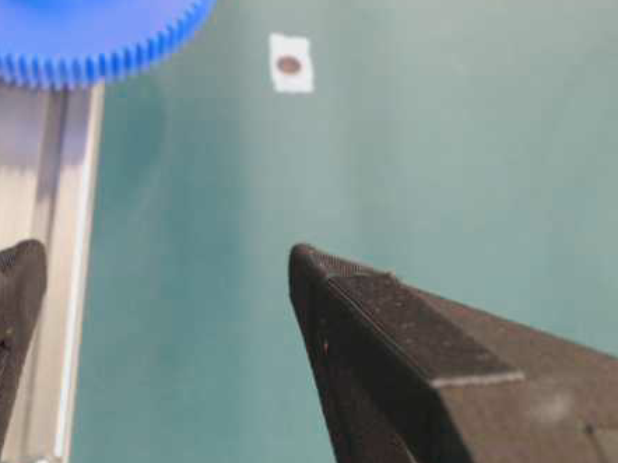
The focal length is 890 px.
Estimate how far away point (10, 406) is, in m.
0.145
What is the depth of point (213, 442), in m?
0.316
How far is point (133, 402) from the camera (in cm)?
32.0
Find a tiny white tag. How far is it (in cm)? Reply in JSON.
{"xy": [290, 51], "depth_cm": 40.6}
